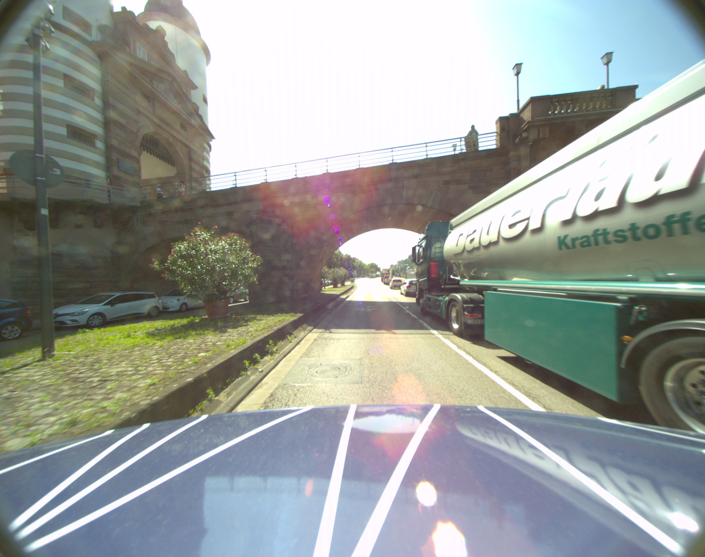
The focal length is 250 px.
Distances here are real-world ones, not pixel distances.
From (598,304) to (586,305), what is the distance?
0.54 ft

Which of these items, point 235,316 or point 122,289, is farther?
point 122,289

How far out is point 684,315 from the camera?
1.92 m

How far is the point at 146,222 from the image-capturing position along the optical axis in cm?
1469

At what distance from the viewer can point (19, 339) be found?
848 centimetres

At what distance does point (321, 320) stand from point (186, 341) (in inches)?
194

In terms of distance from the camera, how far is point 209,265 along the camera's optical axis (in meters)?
7.82

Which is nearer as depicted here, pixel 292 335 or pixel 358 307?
pixel 292 335

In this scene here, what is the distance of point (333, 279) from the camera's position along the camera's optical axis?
3366 centimetres

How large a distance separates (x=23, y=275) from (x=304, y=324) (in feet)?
47.5

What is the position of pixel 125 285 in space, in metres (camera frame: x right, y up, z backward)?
(-14.01, -0.26, -15.17)

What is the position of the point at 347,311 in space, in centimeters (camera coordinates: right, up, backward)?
(-34, -154, -1272)

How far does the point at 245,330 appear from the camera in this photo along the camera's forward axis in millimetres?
6419

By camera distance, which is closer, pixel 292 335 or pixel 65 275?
pixel 292 335

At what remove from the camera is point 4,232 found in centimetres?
1132

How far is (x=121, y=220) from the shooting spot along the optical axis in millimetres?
14307

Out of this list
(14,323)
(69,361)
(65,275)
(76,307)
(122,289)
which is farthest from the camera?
(122,289)

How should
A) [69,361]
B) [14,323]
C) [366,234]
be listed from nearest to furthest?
1. [69,361]
2. [14,323]
3. [366,234]

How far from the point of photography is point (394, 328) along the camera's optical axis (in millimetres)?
8478

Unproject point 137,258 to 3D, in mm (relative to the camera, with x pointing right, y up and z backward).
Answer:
(-12966, 1352, -14813)

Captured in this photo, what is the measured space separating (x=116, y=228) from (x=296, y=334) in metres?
14.9

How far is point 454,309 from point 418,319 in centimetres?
374

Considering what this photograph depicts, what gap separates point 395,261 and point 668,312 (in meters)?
65.4
